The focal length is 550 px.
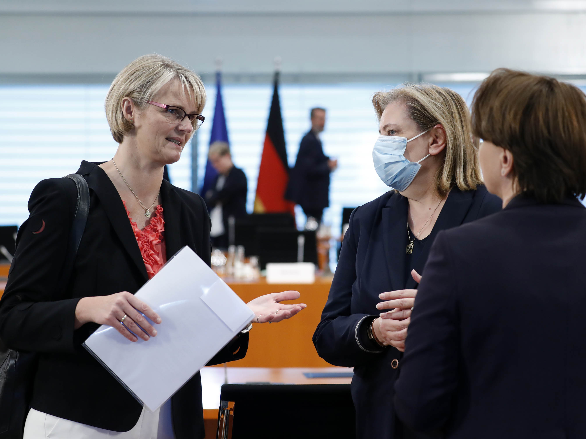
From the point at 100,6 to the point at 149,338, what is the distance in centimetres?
835

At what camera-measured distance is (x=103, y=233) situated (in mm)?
1394

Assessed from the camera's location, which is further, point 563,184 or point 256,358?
point 256,358

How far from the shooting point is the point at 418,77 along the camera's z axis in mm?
8748

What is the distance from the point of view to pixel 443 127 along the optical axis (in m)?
1.61

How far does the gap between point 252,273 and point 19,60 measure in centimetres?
662

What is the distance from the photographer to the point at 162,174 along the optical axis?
1.62 meters

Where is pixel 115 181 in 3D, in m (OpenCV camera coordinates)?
(-0.50, -0.11, 1.52)

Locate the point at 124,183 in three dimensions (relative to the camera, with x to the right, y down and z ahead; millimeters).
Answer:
(-473, -102, 1537)

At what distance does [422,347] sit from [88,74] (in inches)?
347

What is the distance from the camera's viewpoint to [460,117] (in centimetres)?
161

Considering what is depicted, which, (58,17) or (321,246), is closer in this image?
(321,246)

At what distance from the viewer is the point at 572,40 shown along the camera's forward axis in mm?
8736

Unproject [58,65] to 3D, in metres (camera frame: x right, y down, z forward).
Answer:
(-3.74, -2.46, 8.67)

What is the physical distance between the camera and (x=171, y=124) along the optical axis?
60.1 inches

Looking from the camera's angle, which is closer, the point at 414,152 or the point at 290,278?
the point at 414,152

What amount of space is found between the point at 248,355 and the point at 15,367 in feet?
6.99

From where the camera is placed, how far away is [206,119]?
31.3 ft

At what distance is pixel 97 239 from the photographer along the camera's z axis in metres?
1.38

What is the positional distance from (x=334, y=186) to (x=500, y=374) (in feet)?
26.6

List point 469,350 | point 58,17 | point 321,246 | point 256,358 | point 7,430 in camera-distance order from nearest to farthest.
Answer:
point 469,350 → point 7,430 → point 256,358 → point 321,246 → point 58,17

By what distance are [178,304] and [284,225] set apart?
4556 mm

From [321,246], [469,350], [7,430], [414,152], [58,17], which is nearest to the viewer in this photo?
[469,350]
